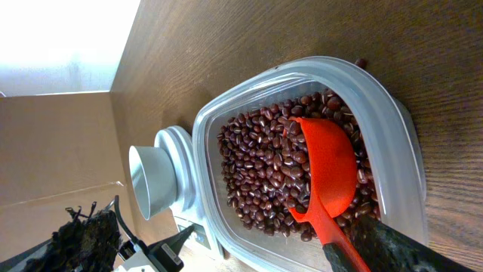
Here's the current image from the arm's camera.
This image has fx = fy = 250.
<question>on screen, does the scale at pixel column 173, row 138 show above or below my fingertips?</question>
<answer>Above</answer>
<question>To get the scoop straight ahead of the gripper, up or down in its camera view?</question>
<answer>Up</answer>
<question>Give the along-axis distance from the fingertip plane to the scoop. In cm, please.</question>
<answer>3.5 cm</answer>
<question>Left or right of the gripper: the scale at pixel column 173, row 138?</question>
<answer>Left</answer>
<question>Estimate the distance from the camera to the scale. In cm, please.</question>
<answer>37.9 cm</answer>
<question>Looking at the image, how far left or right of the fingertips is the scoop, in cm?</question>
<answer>Right by 4.5 cm</answer>
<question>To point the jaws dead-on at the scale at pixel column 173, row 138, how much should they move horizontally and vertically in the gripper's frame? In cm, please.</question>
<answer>Left by 10.3 cm; down by 9.0 cm</answer>
